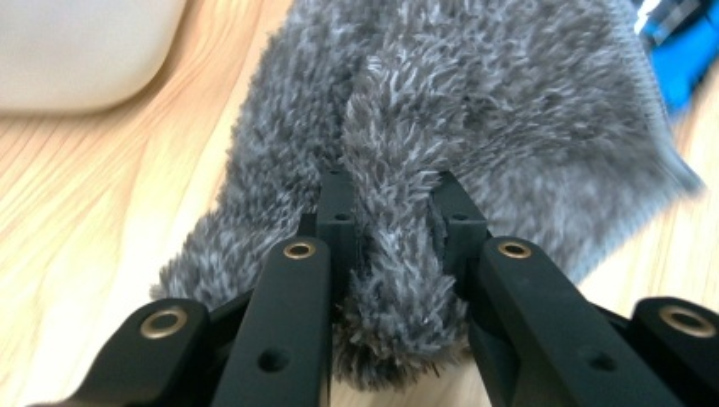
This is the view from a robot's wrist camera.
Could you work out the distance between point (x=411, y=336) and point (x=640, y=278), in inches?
3.2
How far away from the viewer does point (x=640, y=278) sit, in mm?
113
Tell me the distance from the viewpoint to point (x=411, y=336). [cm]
8.4
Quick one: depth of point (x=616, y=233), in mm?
103
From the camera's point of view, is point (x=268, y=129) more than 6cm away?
yes
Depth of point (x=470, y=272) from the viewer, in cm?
8.4
